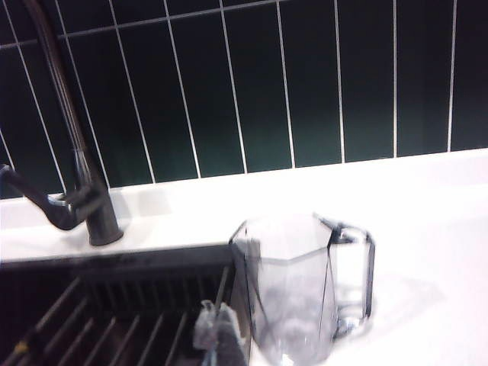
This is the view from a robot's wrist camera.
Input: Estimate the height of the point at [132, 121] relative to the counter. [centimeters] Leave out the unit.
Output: 16.3
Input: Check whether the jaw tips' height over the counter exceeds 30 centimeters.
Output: no
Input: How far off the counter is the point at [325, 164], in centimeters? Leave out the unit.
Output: 5.7
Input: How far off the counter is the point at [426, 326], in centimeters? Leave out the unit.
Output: 0.0
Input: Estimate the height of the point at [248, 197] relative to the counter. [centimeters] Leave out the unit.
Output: 2.1
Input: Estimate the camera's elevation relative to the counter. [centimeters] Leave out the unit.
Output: 23.2
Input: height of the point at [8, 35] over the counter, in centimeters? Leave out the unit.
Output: 31.2
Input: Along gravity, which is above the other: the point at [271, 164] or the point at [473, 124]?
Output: point at [473, 124]
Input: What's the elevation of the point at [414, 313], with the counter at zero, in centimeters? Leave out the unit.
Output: 0.0
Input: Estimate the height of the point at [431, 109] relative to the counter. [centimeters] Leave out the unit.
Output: 12.4
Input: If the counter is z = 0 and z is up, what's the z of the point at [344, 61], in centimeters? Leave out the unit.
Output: 20.7
